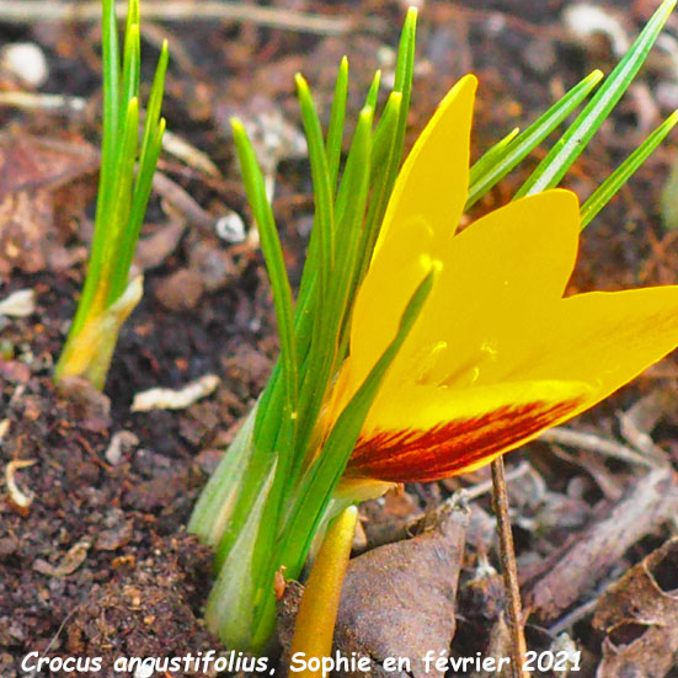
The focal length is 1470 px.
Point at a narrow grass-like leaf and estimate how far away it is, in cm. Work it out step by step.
Location: (341, 447)
Edges: (282, 562), (430, 275)
Span in the image = sqrt((430 - 282)**2 + (562 - 275)**2) = 323 px
Real span ~ 3.1 cm
Distance from the camera = focal length * real span / span in the image = 1470 * 3.1 / 323 = 14.1 cm
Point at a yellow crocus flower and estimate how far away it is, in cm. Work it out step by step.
Location: (487, 323)
Edges: (373, 492), (561, 190)
Span in the image = sqrt((561 - 373)**2 + (492 - 190)**2) = 356 px
Real span ~ 3.3 cm
Distance from the camera = focal length * real span / span in the image = 1470 * 3.3 / 356 = 13.6 cm
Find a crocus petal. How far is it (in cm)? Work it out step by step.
Location: (414, 225)
Edges: (352, 390), (473, 78)
Span in the image = sqrt((473 - 352)**2 + (390 - 78)**2) = 335 px
Real span ~ 3.1 cm
Distance from the camera = focal length * real span / span in the image = 1470 * 3.1 / 335 = 13.6 cm
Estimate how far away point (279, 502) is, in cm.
14.8
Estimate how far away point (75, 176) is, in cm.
21.3
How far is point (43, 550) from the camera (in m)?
0.168
